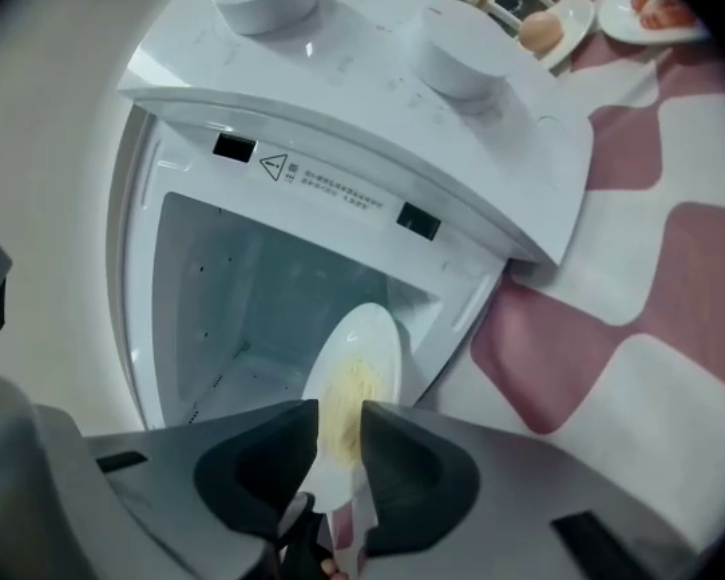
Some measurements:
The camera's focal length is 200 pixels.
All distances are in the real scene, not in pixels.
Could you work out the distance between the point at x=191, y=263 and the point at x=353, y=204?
5.7 in.
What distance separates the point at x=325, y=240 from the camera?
4.0 in.
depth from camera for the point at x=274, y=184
3.5 in.
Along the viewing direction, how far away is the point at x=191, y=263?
5.3 in.
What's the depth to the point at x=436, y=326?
4.7 in.
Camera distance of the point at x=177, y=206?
3.6 in.
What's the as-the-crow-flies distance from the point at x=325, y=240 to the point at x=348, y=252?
0.5 in.
